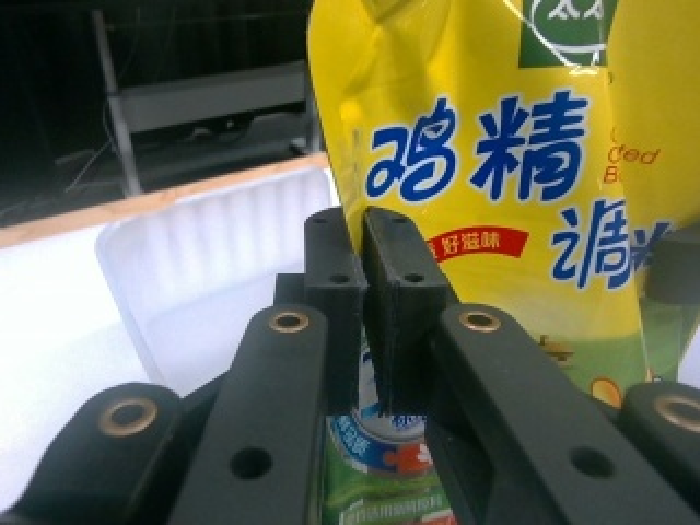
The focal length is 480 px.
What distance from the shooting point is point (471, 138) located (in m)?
0.11

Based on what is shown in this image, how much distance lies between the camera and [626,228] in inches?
4.27

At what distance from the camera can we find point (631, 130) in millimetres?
125

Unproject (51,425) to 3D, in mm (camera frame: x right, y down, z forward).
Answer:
(-144, 79, 219)

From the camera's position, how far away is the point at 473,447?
7.3 centimetres

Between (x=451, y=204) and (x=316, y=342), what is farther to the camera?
(x=451, y=204)

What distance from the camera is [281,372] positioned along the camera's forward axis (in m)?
0.06

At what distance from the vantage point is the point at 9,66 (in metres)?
1.32

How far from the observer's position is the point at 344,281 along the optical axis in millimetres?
87

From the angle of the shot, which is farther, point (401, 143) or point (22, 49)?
point (22, 49)

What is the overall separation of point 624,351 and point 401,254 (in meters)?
0.07

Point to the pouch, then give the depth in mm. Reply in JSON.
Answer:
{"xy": [497, 154], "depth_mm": 108}

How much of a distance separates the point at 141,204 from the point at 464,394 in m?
0.42

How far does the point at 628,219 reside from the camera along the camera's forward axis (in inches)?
4.60

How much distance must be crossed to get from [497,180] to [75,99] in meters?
1.78

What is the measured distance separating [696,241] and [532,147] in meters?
0.04

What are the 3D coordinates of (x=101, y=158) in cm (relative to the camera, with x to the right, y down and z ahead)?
(-91.3, -38.2, 168.0)

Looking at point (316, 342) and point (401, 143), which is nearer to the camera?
point (316, 342)
